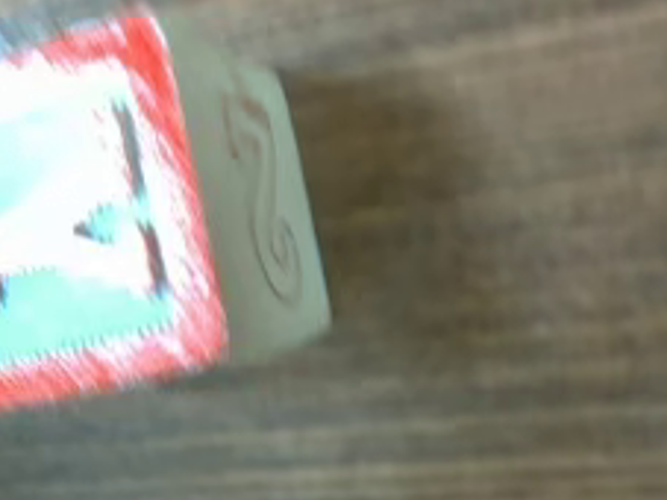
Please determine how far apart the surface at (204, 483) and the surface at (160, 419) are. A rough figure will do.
1 cm
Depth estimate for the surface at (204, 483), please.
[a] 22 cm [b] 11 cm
b
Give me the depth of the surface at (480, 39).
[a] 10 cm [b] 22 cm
a
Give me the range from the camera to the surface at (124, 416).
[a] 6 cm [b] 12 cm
b
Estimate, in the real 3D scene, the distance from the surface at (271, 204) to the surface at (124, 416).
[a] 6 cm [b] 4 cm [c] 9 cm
b
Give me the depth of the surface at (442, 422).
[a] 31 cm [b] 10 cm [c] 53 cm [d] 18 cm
b
